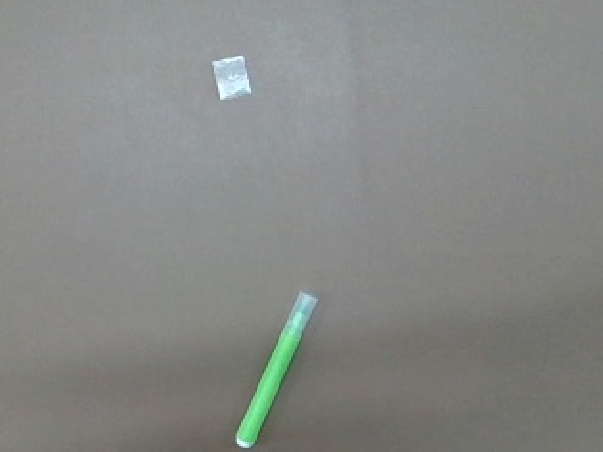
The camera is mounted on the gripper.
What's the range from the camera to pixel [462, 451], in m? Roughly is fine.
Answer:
0.59 metres.
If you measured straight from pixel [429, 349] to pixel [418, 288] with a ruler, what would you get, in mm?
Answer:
48 millimetres.
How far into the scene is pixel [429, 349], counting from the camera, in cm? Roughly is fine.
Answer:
58 centimetres.
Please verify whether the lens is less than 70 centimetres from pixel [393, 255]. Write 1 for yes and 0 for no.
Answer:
1
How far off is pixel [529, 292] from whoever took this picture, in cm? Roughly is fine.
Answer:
58 centimetres.
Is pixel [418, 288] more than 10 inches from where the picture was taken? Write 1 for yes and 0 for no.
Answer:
1
